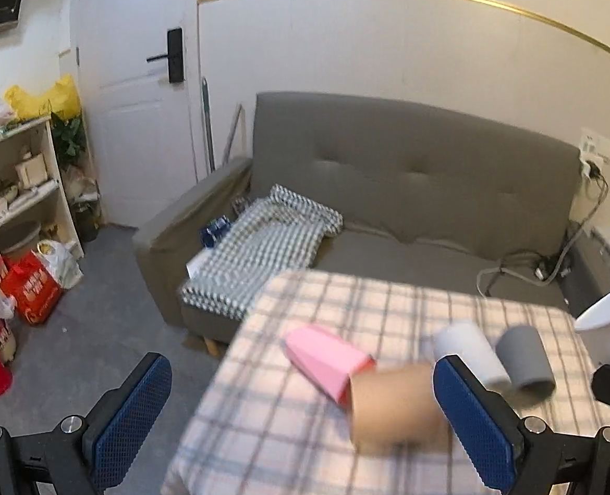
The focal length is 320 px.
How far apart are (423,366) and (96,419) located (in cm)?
28.5

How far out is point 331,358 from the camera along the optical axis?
1.040ft

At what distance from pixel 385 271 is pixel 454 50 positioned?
0.76 metres

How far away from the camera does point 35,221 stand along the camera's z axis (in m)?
1.20

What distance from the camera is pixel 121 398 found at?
7.3 cm

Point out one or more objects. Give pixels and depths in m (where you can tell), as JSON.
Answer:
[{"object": "tan cup", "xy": [392, 409], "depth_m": 0.248}, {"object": "light grey cup", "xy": [467, 352]}, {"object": "grey sofa", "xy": [418, 186], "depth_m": 0.956}, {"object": "pink cup", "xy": [329, 363], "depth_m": 0.313}, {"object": "plaid cloth", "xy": [314, 456], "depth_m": 0.269}, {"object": "dark grey cup", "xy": [525, 363], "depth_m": 0.291}]

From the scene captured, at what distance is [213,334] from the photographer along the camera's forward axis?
2.784 feet

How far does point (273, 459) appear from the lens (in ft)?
0.87

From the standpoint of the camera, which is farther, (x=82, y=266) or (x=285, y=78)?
(x=82, y=266)

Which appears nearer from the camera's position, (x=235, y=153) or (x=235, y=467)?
(x=235, y=467)

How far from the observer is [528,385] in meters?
0.31

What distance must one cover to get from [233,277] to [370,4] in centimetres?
95.9

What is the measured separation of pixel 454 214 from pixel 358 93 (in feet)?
1.67

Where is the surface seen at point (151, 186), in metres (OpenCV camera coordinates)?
(-0.778, -0.323, 1.490)

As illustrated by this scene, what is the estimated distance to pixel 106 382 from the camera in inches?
32.96

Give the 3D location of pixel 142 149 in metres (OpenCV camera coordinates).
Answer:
(-0.798, -0.498, 1.393)

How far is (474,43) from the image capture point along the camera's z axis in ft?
2.52

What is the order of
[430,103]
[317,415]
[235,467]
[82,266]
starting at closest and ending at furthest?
[235,467]
[317,415]
[430,103]
[82,266]
